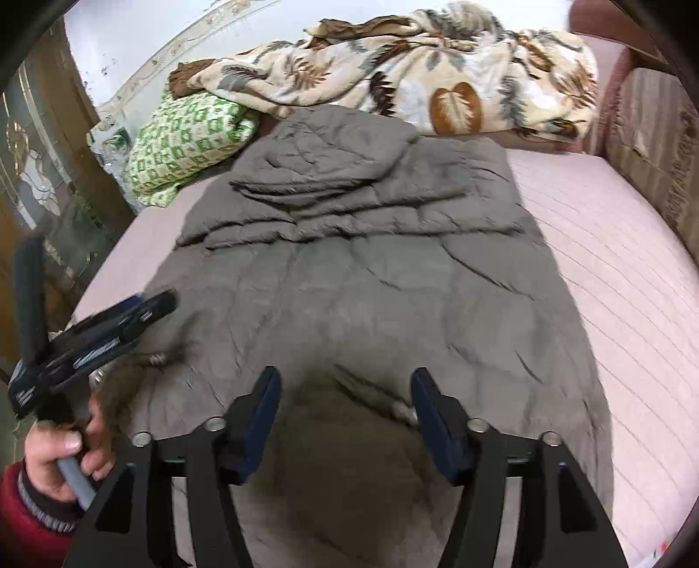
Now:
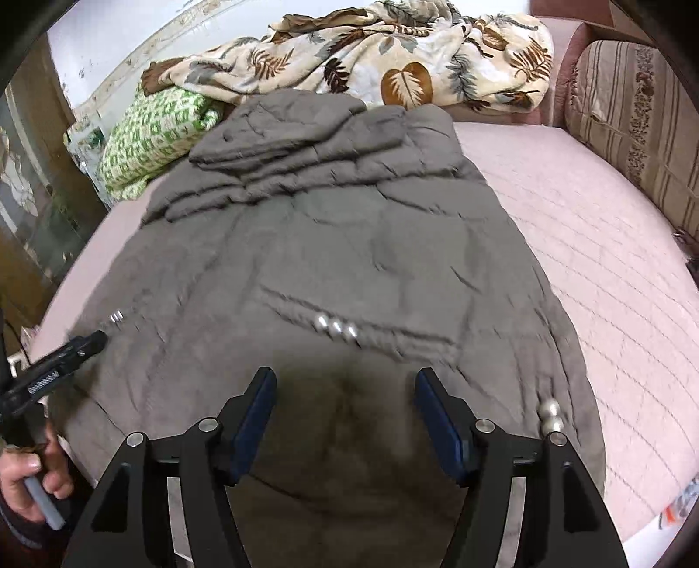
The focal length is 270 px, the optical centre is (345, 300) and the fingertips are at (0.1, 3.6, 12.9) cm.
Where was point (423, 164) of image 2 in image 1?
[488, 220]
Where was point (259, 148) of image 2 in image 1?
[314, 185]
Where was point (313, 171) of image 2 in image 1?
[372, 215]
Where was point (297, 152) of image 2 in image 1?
[355, 191]
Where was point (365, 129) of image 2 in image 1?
[429, 172]
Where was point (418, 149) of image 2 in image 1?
[481, 199]
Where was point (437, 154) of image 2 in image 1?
[500, 207]
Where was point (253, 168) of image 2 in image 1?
[306, 205]
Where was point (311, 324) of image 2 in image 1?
[379, 408]
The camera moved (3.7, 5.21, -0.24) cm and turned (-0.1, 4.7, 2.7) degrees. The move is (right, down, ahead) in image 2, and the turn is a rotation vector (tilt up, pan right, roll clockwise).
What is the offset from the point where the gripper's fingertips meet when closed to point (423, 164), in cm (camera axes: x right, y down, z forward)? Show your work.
Same point in image 1: (488, 220)
Lens distortion: too large to triangulate
Depth ≈ 23.9 cm
Right of the camera ≈ 7.9 cm
Down from the camera ≈ -13.8 cm
From the fingertips = (right, down, depth) - fingertips = (7.9, -13.8, 23.9) - (0.1, 3.6, 12.9) = (7.8, -17.4, 11.0) cm
If I closed now, would that point be between the fingertips? no
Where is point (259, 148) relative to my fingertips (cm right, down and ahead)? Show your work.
Same point in image 1: (314, 185)
Lens distortion: too large to triangulate
Depth ≈ 26.1 cm
Right of the camera ≈ -9.7 cm
Down from the camera ≈ -17.4 cm
From the fingertips = (right, down, depth) - fingertips = (-9.7, -17.4, 26.1) - (0.1, 3.6, 12.9) = (-9.8, -21.0, 13.2) cm
If I closed now, would that point be between the fingertips? no
